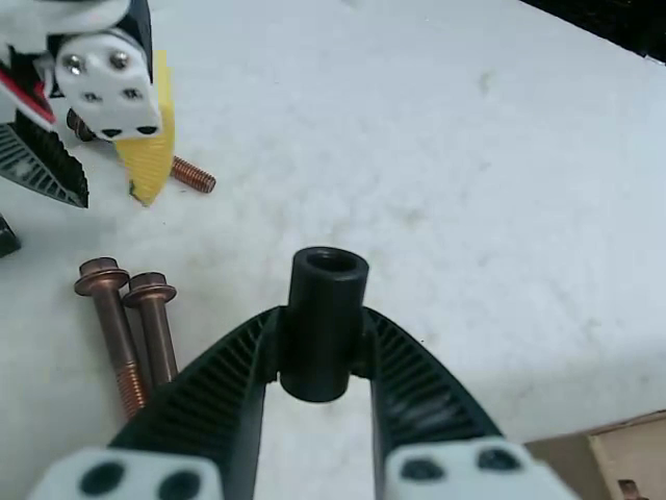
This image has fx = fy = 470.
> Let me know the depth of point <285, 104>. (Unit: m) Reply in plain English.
It's roughly 0.278 metres from the lens.
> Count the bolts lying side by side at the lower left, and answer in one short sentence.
There are two bolts lying side by side.
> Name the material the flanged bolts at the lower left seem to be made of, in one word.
Metal
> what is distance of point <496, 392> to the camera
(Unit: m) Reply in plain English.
It's 0.215 metres away.
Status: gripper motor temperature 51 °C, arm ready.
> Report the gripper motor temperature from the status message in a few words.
51 °C
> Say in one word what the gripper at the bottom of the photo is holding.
Cylinder
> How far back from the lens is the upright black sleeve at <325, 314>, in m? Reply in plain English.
About 0.118 metres from the camera.
